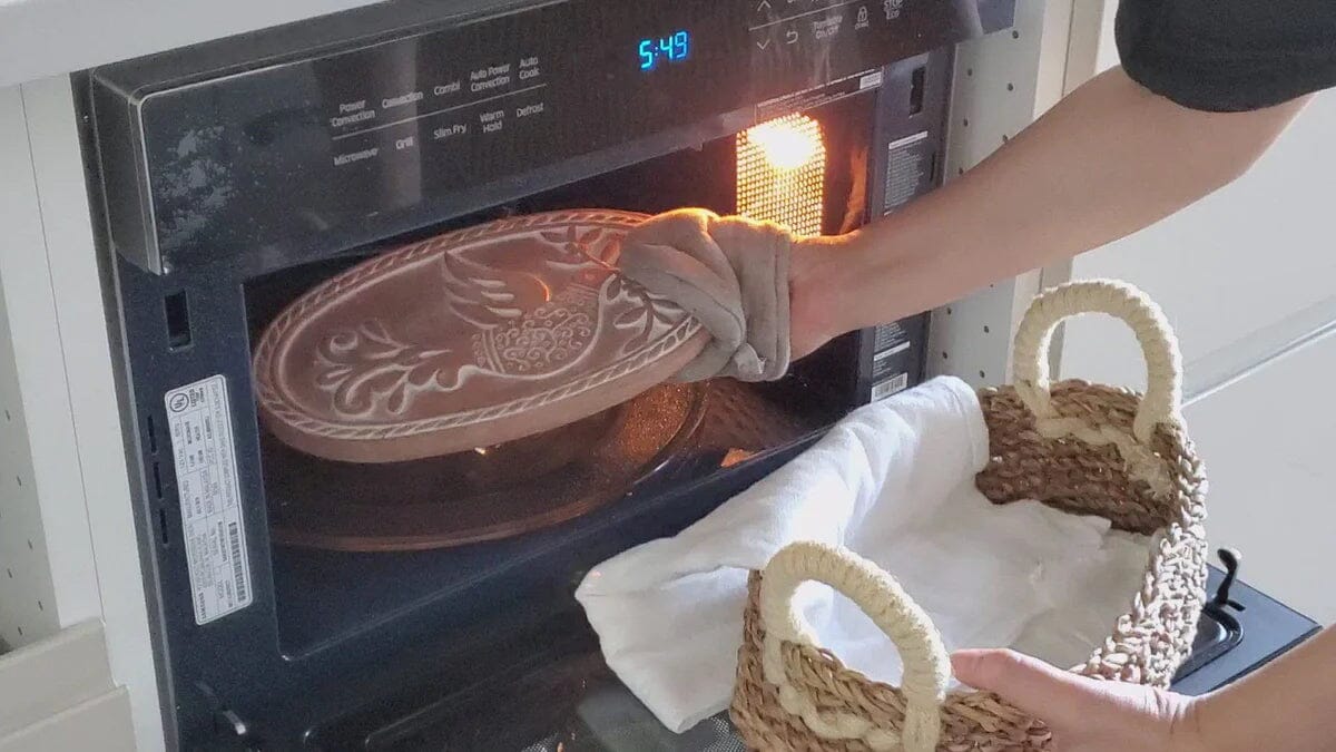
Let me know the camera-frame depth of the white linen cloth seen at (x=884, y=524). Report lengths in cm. Seen from the camera, the white linen cloth seen at (x=884, y=524) lies at a depth of 147.0 centimeters.
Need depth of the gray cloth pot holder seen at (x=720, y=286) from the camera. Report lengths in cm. The depth of the gray cloth pot holder seen at (x=720, y=286) is 138.8 centimeters.
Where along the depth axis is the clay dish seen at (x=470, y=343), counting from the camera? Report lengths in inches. The distance from the camera to the clay dish seen at (x=470, y=343) is 55.7 inches.
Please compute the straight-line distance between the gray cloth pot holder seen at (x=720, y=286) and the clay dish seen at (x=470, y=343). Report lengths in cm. The real-world distance between the gray cloth pot holder seen at (x=720, y=286) and the clay dish seen at (x=470, y=343) is approximately 15.0 centimeters.
